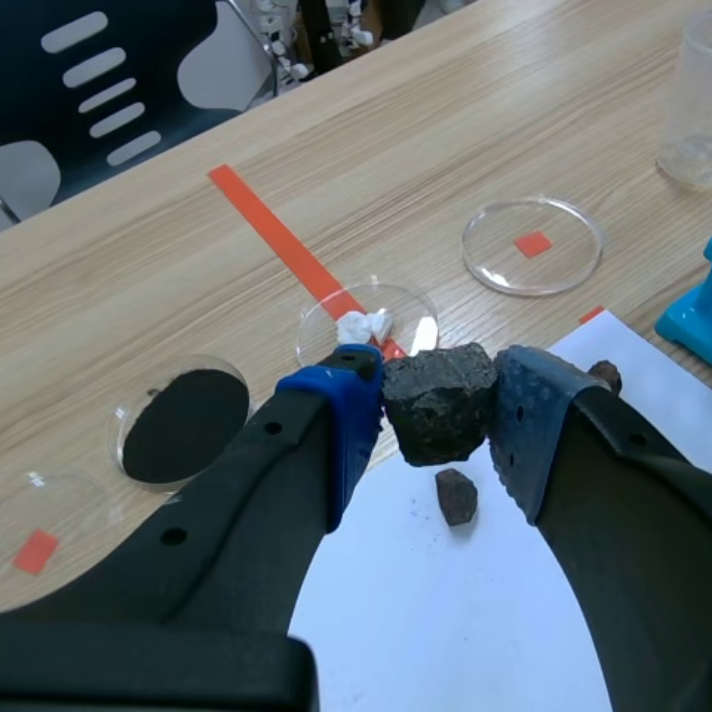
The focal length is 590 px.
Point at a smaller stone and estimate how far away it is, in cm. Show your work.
Position in the image: (457, 490)
Opposite edges: (440, 500), (477, 491)
Span in the image = √((477 - 440)² + (500 - 491)²) = 38 px
Physical span ≈ 1.9 cm
Depth = focal length × physical span / span in the image = 590 × 1.9 / 38 = 29.5 cm
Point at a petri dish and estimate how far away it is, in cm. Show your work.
Position in the image: (533, 245)
Opposite edges: (462, 246), (602, 246)
Span in the image = 602 - 462 = 140 px
Physical span ≈ 9.4 cm
Depth = focal length × physical span / span in the image = 590 × 9.4 / 140 = 39.6 cm
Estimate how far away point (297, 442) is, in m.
0.099
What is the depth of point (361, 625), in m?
0.272
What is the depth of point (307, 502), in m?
0.109
